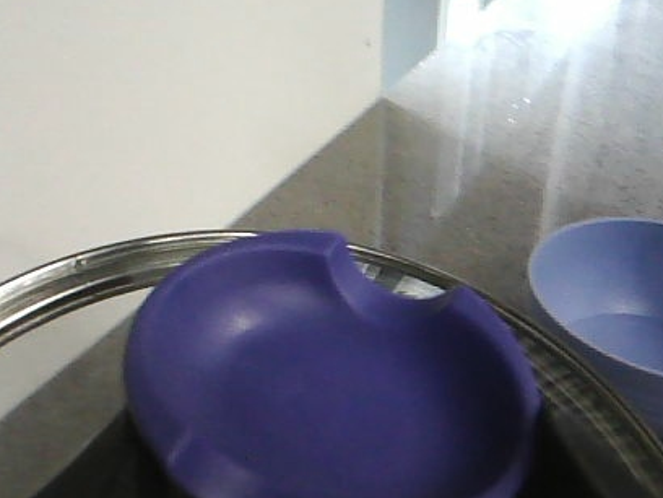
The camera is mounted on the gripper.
If I'm looking through this camera, how far away is pixel (134,326), in centimeters? Roughly is fine. 12 cm
Has pixel (241,373) got more than 9 cm of space between it and the camera? Reply YES or NO. YES
In three-dimensional space, how far apart are pixel (602,122) and pixel (241,373), in centimeters? Roughly is fine. 72 cm
Depth comparison between pixel (77,61) and pixel (602,122): which is farther? pixel (602,122)
